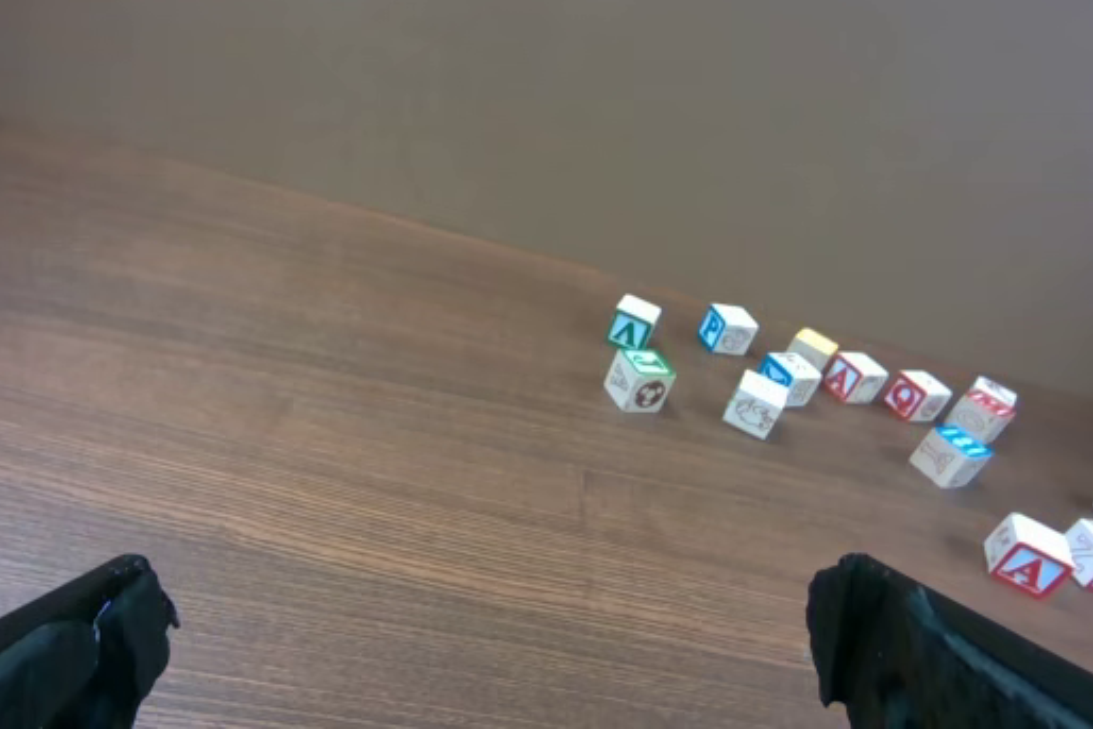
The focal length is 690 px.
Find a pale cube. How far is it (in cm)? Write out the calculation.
Pixel: (1030, 557)
Edge pixels: (1014, 585), (1044, 525)
Apparent size = √((1044 - 1014)² + (585 - 525)²) = 67 px
Real size ≈ 4.0 cm
Distance from the camera = focal length · real size / apparent size = 690 · 4.0 / 67 = 41.2 cm
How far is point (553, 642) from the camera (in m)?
0.28
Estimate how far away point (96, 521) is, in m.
0.28
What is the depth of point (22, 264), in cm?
40.6
